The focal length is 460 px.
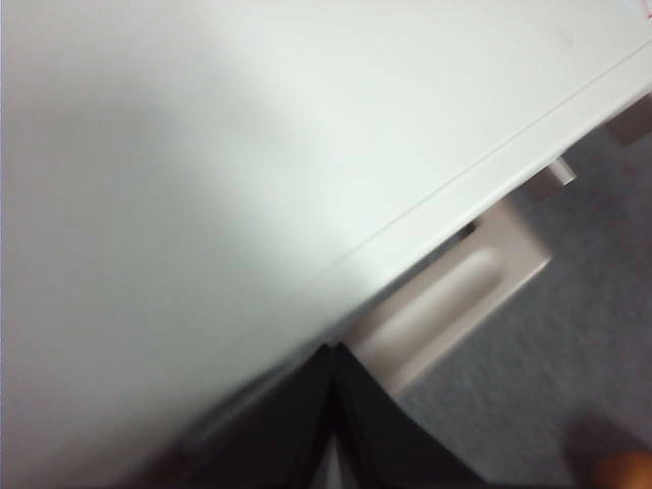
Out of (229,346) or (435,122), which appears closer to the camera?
(229,346)

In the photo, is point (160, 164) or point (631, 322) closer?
point (160, 164)

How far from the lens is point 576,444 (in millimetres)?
326

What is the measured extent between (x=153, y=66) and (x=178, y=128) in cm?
1.8

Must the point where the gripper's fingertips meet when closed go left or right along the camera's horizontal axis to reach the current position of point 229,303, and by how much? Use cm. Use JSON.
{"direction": "left", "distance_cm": 2.7}

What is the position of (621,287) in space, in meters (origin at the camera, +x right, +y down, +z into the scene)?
(0.228, 0.034, 0.369)

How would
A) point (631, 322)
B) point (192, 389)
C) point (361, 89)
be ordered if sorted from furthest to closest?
point (631, 322), point (361, 89), point (192, 389)

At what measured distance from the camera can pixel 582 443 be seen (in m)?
0.327

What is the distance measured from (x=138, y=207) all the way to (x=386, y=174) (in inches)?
2.61

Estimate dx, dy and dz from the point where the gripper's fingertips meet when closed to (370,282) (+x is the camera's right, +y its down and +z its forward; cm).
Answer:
(0.9, -2.0, 0.1)

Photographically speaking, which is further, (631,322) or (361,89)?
(631,322)

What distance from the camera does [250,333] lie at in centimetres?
11.6

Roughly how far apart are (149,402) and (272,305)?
36 mm

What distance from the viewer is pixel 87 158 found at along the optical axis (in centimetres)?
11.5

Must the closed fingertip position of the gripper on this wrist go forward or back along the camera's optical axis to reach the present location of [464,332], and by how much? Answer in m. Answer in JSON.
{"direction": "forward", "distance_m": 0.024}

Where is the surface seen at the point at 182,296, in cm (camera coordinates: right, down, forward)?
(-3.7, 1.3, 11.4)

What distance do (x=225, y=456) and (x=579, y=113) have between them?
0.140 m

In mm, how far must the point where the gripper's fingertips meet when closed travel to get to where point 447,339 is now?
42

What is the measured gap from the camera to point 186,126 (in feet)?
0.399

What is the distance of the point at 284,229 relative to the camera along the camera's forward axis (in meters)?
0.122

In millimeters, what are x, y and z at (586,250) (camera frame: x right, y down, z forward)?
(203, 4, 374)

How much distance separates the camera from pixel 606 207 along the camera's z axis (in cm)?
38.9

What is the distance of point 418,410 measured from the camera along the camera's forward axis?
0.319m

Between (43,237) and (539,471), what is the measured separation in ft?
1.095

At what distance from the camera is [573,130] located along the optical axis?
144mm

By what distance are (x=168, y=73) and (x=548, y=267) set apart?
12.94 inches

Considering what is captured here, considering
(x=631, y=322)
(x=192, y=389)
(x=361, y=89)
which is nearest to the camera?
(x=192, y=389)
